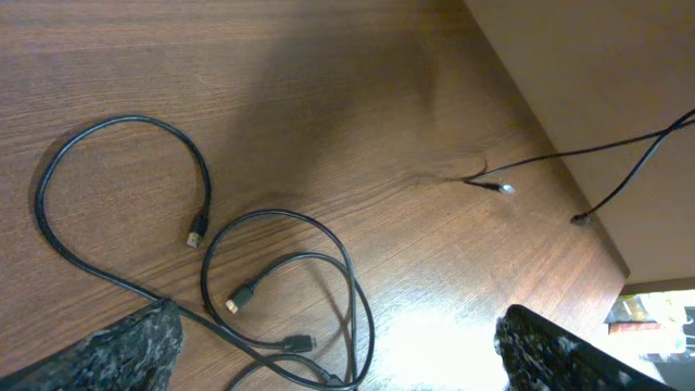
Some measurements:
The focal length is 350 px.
Question: Robot: what's my move to the plug located at x=298, y=343 in my own frame, on all axes (centimetres)? Positive means right and up and forward.
Answer: [-5.1, -22.1, 18.6]

